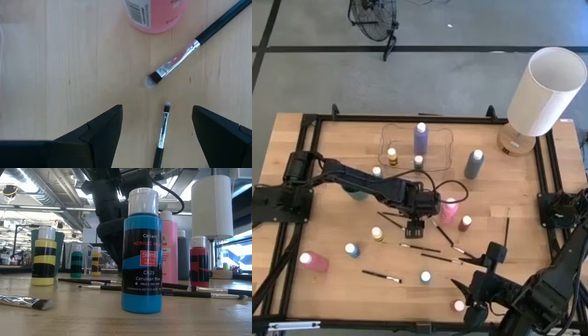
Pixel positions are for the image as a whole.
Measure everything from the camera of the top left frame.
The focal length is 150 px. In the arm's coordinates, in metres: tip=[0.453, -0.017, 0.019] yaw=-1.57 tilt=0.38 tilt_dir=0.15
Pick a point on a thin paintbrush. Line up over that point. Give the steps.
Thin paintbrush: pixel (161, 135)
Spot straight below the gripper: (156, 109)
Error right in the image: about 0.004 m
Error up in the image: about -0.022 m
Image right, in the arm's axes = (cos(yaw), sin(yaw)) = (cos(-1.57), sin(-1.57)) = (0.001, -1.000)
Image up, in the arm's axes = (-sin(yaw), cos(yaw)) = (1.000, 0.001)
Move = error right * image right + error up * image up = 0.004 * (0.001, -1.000) + (-0.022) * (1.000, 0.001) = (-0.022, -0.004) m
Target = tip + move = (0.453, -0.017) + (-0.022, -0.004) = (0.431, -0.021) m
Distance to move = sqrt((-0.022)^2 + (-0.004)^2) = 0.022 m
Already lined up (within 0.02 m)? 0.022 >= 0.02, so no
